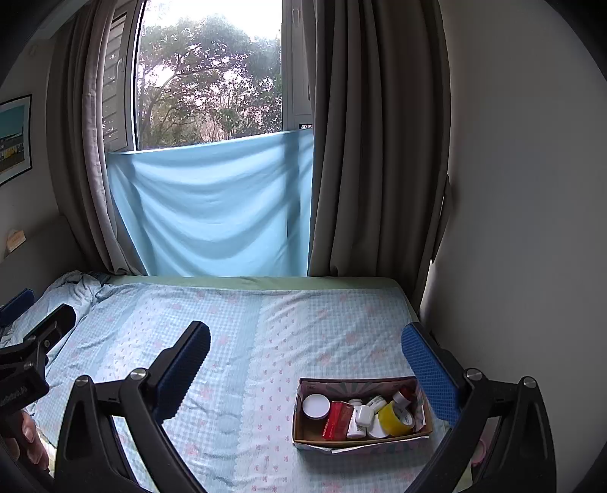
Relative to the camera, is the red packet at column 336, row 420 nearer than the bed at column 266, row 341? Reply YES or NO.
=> YES.
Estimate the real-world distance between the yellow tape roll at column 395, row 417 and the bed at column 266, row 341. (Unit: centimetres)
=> 47.5
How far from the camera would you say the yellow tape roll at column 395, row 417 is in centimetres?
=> 41.1
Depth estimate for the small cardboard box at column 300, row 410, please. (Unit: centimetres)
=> 47.5
